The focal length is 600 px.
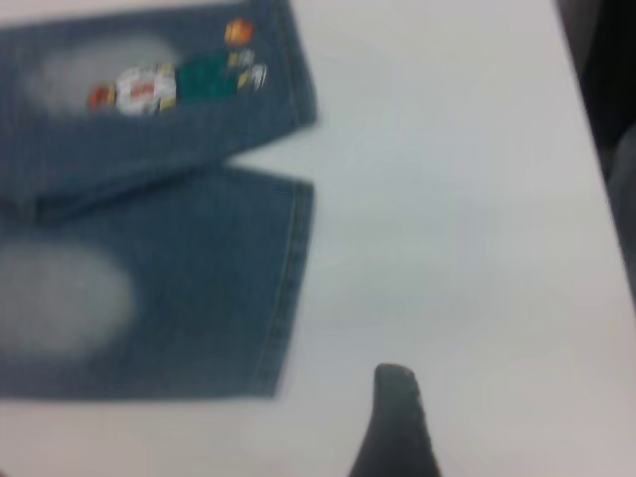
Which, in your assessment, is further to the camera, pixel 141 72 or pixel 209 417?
pixel 141 72

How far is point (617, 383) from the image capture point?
0.389 meters

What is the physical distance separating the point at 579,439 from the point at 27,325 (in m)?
0.389

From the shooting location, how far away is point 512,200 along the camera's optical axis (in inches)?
18.13

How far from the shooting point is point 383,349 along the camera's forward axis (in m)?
0.416

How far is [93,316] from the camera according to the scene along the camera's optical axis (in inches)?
17.79

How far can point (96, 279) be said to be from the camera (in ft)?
1.533

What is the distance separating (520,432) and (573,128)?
24.7 cm

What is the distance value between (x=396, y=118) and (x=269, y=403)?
0.846ft

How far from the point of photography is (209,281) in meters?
0.455

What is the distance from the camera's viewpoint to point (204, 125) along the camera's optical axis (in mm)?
530

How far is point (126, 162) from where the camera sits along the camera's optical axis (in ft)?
1.692

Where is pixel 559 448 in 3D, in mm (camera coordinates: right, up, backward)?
(152, -126, -374)

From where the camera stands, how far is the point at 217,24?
1.939 ft

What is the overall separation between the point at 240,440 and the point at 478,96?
0.335 metres

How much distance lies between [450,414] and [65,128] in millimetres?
406

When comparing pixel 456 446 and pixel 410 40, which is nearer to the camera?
pixel 456 446

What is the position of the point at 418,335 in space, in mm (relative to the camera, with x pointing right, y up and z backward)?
(73, -63, -418)

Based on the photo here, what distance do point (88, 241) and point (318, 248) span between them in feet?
0.605

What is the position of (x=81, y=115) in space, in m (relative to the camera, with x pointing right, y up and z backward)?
(-0.208, 0.116, -0.550)
